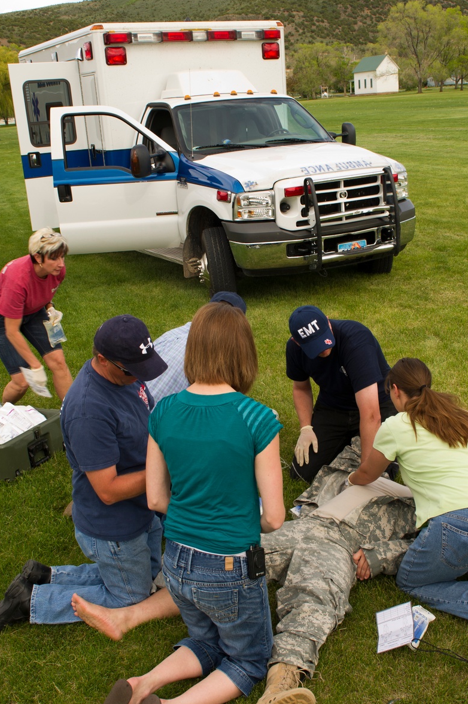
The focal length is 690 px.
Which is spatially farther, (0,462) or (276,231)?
(276,231)

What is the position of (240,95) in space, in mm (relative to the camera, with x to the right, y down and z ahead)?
(79, -3165, 8505)

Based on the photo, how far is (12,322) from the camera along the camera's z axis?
4.57 meters

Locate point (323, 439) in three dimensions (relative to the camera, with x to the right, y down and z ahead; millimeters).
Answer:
(548, 536, 4206)

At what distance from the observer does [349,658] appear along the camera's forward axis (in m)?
2.90

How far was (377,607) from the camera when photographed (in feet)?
10.4

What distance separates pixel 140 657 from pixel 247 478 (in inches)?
46.4

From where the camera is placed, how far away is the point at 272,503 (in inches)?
95.7

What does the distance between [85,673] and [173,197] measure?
19.0ft

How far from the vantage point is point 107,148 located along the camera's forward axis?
8.85 metres

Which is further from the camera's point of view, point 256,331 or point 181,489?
point 256,331

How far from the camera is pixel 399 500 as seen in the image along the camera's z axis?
3579mm

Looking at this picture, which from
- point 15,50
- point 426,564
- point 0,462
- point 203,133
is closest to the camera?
point 426,564

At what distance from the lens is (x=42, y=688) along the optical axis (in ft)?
9.48

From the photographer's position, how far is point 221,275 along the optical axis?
7.45 metres

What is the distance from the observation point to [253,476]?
2.41 m

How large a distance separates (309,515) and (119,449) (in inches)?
44.5

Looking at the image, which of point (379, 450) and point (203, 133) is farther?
point (203, 133)

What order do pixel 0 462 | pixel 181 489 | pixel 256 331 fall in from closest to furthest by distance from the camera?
1. pixel 181 489
2. pixel 0 462
3. pixel 256 331

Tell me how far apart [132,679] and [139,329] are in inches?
53.2

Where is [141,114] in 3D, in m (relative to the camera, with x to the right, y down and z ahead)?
(-1.17, -3.01, 8.75)

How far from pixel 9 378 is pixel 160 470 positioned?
4.05 meters

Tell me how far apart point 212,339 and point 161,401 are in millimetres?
322
